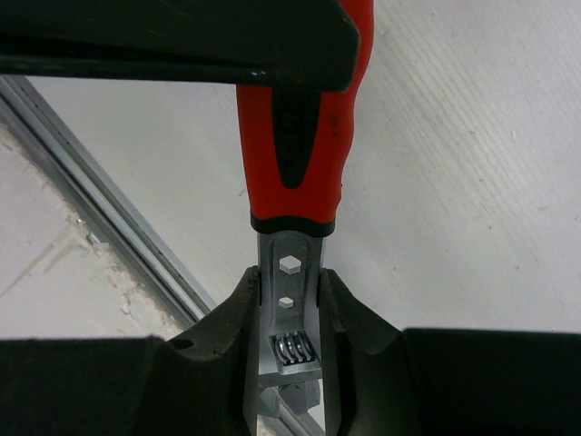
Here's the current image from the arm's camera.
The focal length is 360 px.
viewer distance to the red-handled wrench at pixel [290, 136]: 9.7 centimeters
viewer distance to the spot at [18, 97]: 25.5 centimeters
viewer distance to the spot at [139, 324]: 29.3 centimeters
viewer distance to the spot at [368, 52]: 8.6 centimeters
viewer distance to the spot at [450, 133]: 21.1 centimeters
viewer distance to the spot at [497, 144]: 20.8 centimeters
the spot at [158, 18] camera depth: 6.1 centimeters
